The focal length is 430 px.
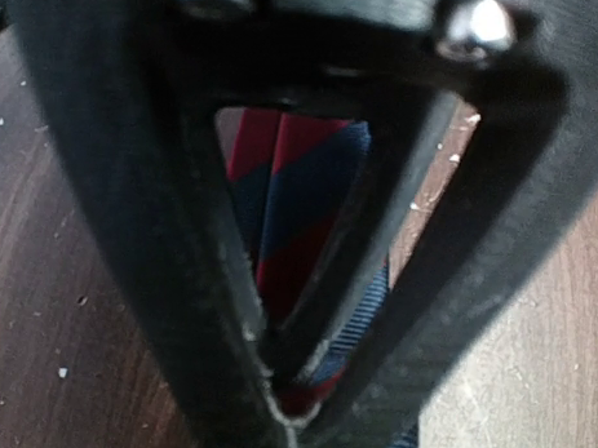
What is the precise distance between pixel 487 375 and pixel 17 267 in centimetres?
14.7

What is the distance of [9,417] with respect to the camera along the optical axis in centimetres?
9.9

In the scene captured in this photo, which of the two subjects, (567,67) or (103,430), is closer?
(567,67)

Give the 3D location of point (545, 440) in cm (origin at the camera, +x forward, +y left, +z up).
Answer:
(10.0, -7.1, -6.2)

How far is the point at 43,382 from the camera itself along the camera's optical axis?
105 millimetres

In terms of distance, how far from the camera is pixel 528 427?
0.102 m

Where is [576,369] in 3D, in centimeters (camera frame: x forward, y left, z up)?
(10.9, -8.5, -4.4)

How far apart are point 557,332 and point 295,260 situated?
8.4cm

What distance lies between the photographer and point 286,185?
0.127 meters

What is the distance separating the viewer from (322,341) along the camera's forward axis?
82 millimetres

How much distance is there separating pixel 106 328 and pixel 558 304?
136mm

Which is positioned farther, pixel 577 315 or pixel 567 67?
pixel 577 315

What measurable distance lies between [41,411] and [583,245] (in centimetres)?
17.8

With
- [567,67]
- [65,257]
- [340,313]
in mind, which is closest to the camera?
[567,67]

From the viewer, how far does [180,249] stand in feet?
0.133

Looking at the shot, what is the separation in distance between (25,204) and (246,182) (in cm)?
7.9

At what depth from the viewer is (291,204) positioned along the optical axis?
0.125 metres

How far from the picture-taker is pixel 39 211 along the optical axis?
130 mm

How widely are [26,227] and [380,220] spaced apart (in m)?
0.118

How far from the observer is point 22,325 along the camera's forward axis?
0.112m

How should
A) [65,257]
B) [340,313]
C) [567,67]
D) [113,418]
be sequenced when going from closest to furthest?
[567,67] < [340,313] < [113,418] < [65,257]

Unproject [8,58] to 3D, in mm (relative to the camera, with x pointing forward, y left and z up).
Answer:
(166, 139, 79)

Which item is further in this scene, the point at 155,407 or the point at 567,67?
the point at 155,407
